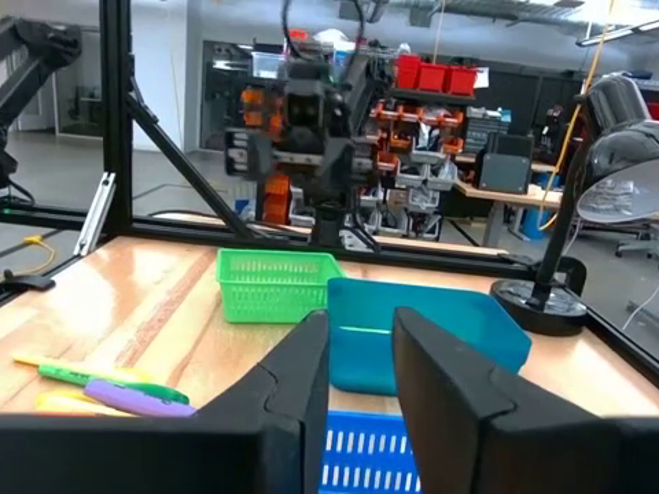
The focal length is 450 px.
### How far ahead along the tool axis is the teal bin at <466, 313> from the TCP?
33.9cm

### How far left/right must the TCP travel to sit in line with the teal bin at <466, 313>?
right 15.7cm

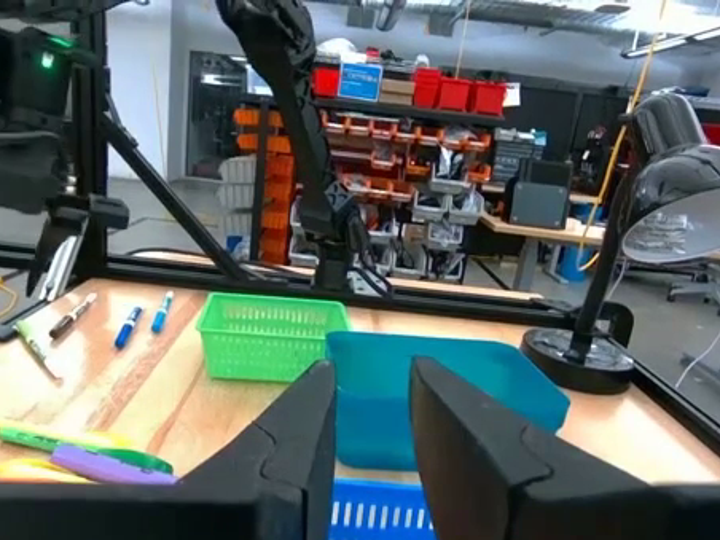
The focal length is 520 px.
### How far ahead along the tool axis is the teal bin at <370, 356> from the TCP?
34.6cm

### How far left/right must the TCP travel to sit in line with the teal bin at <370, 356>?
right 3.9cm

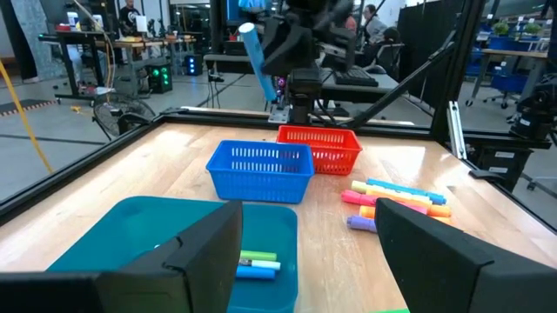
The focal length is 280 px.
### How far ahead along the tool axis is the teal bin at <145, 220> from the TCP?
17.5cm

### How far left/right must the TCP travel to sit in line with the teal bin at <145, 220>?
left 16.2cm

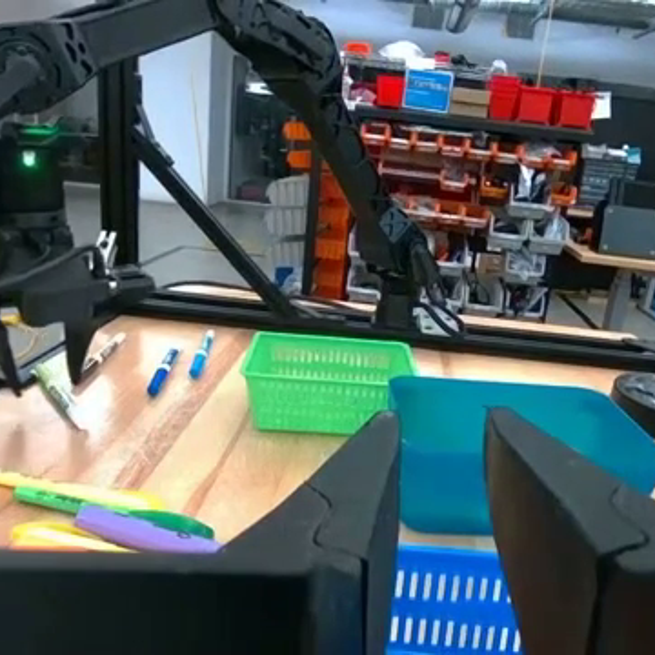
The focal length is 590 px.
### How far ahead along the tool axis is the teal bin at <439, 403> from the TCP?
34.6cm

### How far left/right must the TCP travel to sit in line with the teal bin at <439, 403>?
right 3.9cm

